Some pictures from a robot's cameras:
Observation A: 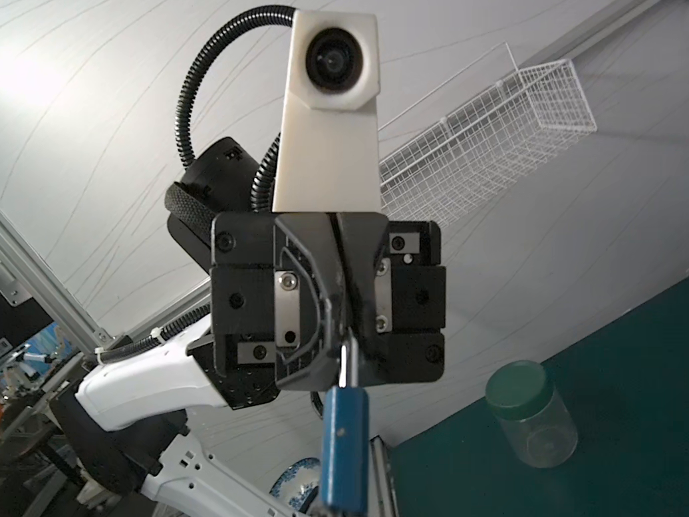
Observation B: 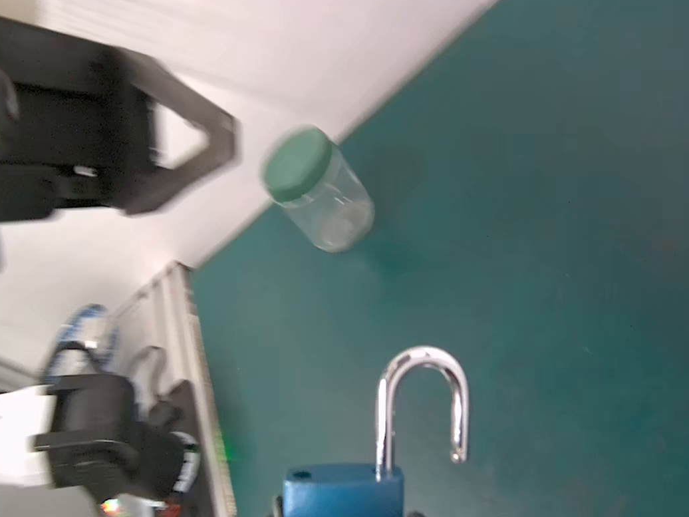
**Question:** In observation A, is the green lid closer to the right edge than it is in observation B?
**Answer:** yes

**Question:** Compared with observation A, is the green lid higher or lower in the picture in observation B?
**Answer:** higher

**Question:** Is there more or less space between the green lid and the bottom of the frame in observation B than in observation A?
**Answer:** more

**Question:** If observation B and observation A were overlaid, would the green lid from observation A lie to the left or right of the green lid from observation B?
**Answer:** right

